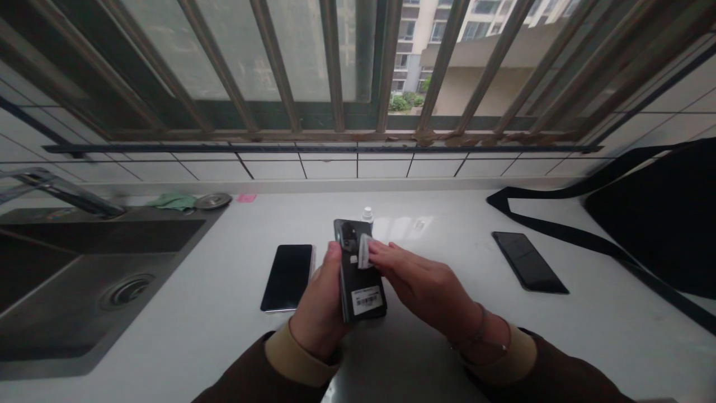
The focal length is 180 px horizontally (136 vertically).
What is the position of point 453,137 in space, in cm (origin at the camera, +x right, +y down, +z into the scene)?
(22.3, -21.6, 44.5)

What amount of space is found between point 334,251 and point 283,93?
0.41 meters

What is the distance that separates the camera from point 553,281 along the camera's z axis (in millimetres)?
336

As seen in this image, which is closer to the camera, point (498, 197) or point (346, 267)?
point (346, 267)

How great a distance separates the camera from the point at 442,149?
0.47m

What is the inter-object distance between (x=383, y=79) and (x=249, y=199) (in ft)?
1.68

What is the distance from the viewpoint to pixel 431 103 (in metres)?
0.39

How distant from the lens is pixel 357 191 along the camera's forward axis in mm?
536

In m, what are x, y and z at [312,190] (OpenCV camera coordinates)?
(-0.152, -0.050, 0.540)

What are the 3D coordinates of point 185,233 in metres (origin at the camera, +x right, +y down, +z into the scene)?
(-0.410, 0.096, 0.415)

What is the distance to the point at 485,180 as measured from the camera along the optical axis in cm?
55.9

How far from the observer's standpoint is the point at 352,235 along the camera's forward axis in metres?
0.26

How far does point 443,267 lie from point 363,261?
104 millimetres

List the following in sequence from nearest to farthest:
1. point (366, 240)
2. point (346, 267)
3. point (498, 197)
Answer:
point (346, 267) → point (366, 240) → point (498, 197)

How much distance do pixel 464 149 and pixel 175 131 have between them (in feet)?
2.29

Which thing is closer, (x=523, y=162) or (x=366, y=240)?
(x=366, y=240)

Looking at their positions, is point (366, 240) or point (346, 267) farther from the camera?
point (366, 240)

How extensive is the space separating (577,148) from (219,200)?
1.01 metres

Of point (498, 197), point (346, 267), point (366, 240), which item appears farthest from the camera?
point (498, 197)

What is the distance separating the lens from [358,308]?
0.684 ft

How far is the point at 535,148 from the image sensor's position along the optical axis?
1.576 feet

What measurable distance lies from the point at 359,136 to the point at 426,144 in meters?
0.17

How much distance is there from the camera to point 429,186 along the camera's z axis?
1.795 ft
